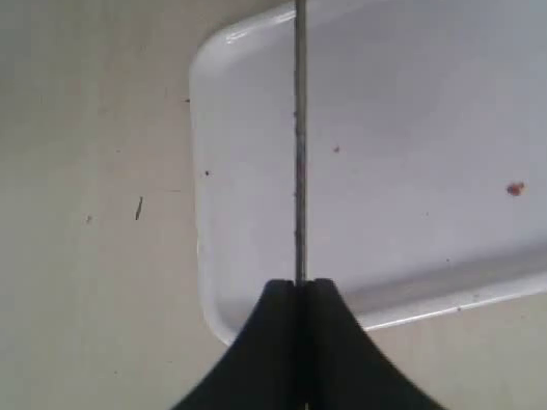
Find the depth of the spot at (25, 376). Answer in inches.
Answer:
11 in.
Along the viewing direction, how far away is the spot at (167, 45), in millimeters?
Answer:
340 mm.
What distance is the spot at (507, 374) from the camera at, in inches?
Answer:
8 in.
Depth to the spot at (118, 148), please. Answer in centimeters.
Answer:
32 cm.
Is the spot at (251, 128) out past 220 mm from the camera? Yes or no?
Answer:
Yes.
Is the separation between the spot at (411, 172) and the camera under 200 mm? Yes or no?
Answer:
No.
